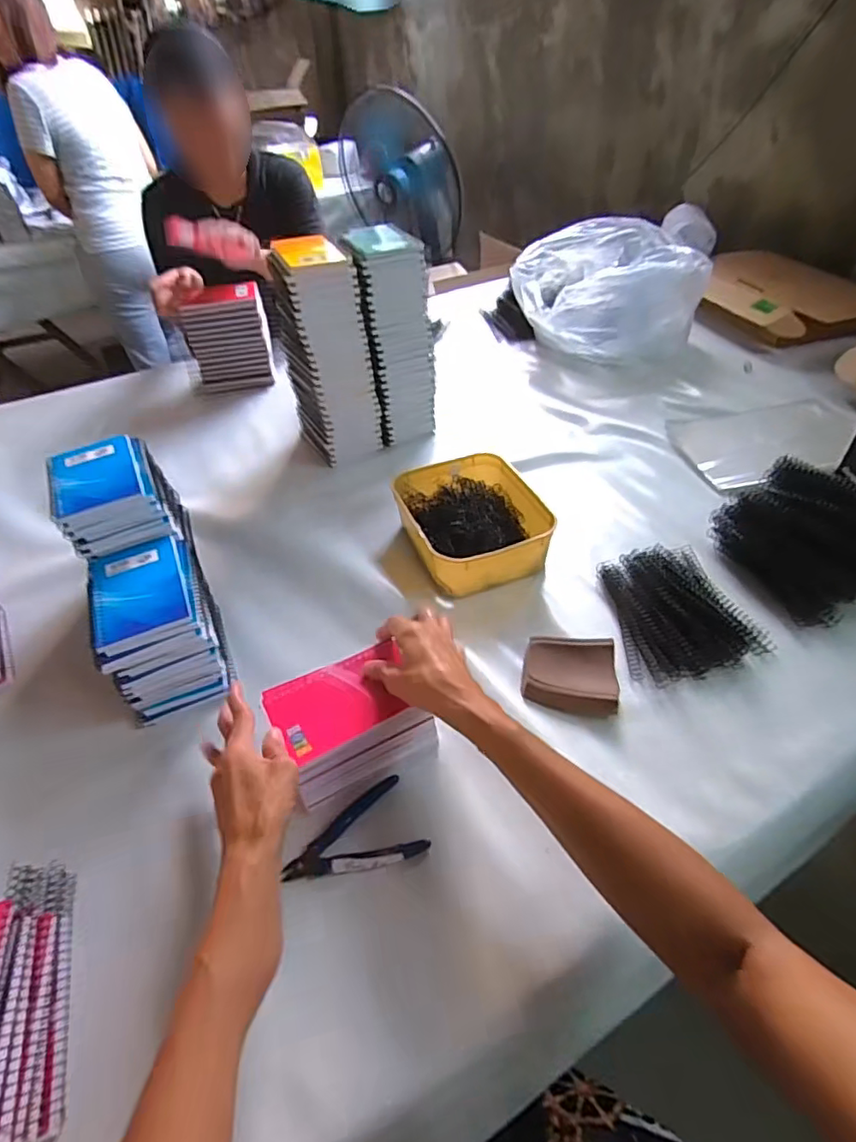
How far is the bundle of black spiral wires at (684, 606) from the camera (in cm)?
62.0
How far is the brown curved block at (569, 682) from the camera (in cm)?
56.7
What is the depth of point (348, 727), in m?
0.484
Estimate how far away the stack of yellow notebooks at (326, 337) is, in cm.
83.7
